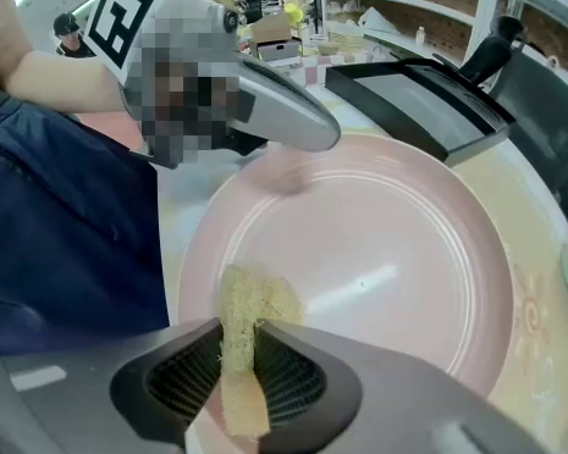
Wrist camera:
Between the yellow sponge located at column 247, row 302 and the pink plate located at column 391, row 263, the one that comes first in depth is the yellow sponge.
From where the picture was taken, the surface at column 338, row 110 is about 0.241 meters away.
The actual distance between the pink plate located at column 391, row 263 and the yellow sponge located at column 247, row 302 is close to 0.114 meters.
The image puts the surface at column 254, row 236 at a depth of 0.149 meters.
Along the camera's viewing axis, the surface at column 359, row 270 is 0.140 meters out.
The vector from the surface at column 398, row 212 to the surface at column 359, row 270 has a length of 0.065 meters.
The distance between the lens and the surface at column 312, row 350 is 0.069 meters.
